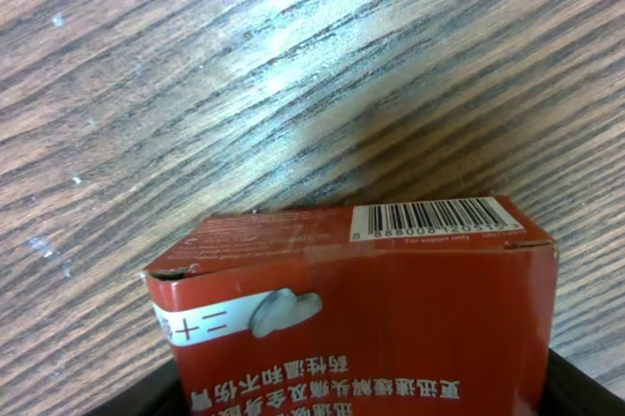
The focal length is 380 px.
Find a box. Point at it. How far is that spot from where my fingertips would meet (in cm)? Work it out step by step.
Where the fingertips would meet: pixel (365, 344), depth ≈ 9.5 cm
Box: pixel (362, 310), depth ≈ 6.2 cm
Forward = object depth - fingertip depth = 6.2 - 9.5 = -3.3 cm
Right of the fingertips ≈ 0.0 cm
Down from the fingertips ≈ -1.8 cm
Total distance = sqrt(forward^2 + right^2 + down^2) = sqrt((-3.3)^2 + 0.0^2 + (-1.8)^2) = 3.8 cm
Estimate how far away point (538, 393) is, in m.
0.066
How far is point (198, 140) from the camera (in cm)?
8.6
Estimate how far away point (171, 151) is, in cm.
8.7
